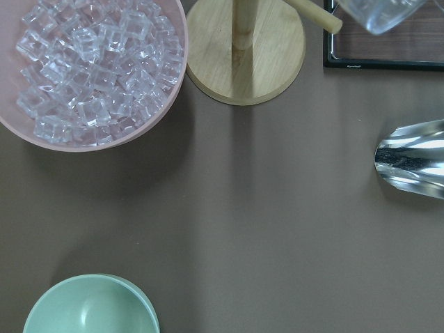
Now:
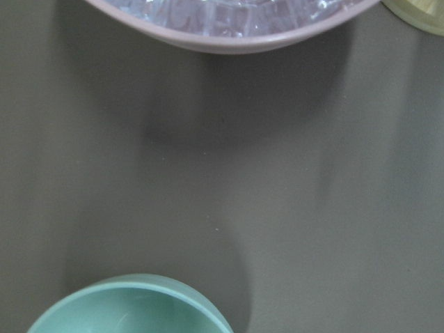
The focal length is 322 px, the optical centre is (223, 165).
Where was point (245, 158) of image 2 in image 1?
[147, 196]
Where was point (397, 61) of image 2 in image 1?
[222, 124]
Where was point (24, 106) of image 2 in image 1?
[14, 193]
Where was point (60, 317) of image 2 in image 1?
[47, 306]
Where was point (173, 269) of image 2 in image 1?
[116, 273]
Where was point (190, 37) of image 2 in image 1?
[81, 148]
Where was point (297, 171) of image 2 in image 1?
[179, 198]
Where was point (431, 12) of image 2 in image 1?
[230, 96]
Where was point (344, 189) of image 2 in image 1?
[208, 203]
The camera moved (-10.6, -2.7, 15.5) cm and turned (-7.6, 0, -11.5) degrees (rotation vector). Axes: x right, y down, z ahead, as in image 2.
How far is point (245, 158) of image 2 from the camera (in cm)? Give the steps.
In image 1: (147, 196)
Lens distortion: small
With the camera's turn undone = (147, 196) rotated by (7.6, 0, 11.5) degrees = (147, 138)
Parallax in x = 147 - 245 = -98 px
Pixels from centre = 147 - 223 = -76 px
Depth = (focal length * move right - pixels from centre * move ahead) / parallax = (322 * (-10.6) - (-76) * 15.5) / (-98) = (-3413.2 - (-1178)) / (-98) = -2235.2 / (-98) = 22.8 cm
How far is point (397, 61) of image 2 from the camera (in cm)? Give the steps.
In image 1: (222, 124)
Lens distortion: small
With the camera's turn undone = (222, 124) rotated by (7.6, 0, 11.5) degrees = (235, 81)
Parallax in x = 235 - 397 = -162 px
Pixels from centre = 235 - 223 = 12 px
Depth = (focal length * move right - pixels from centre * move ahead) / parallax = (322 * (-10.6) - 12 * 15.5) / (-162) = (-3413.2 - 186) / (-162) = -3599.2 / (-162) = 22.2 cm
